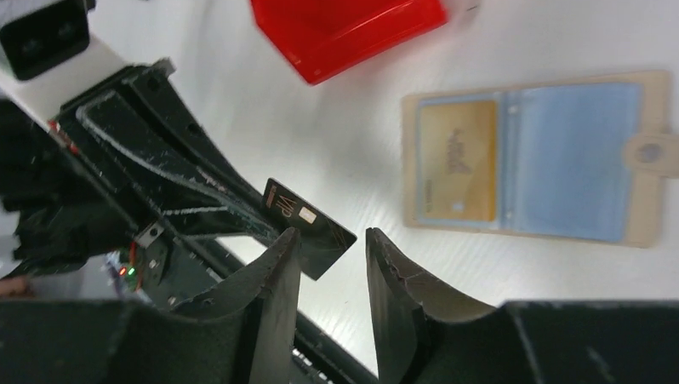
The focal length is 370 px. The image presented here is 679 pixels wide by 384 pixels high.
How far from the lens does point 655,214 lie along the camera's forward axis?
218 millimetres

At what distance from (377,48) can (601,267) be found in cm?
21.0

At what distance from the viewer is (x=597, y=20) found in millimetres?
223

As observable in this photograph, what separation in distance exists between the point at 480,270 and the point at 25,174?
1.050ft

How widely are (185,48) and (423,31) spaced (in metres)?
0.295

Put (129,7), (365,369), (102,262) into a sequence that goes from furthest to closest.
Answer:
(102,262) → (129,7) → (365,369)

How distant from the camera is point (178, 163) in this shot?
202 mm

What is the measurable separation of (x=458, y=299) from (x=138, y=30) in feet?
1.755

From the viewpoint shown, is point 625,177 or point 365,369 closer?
point 625,177

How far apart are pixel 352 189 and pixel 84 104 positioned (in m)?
0.204

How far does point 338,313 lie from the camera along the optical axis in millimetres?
348

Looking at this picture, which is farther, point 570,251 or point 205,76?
point 205,76

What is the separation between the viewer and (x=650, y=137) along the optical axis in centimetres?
21.6

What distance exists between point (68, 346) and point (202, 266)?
17.20 inches

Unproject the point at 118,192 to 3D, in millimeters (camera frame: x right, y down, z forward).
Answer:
(-129, 0, 212)

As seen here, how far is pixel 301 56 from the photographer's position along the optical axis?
28.6 centimetres

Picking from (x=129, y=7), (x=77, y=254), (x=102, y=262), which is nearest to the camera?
(x=77, y=254)

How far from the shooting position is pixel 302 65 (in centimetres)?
29.1

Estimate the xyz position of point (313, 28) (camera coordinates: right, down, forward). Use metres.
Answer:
(-0.022, -0.137, 0.307)

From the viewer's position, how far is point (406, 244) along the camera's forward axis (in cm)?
30.3

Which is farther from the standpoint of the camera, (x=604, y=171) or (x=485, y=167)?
(x=485, y=167)

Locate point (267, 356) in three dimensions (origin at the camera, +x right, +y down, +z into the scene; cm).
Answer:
(-1.6, 3.6, 8.0)

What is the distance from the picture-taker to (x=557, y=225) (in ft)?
0.803
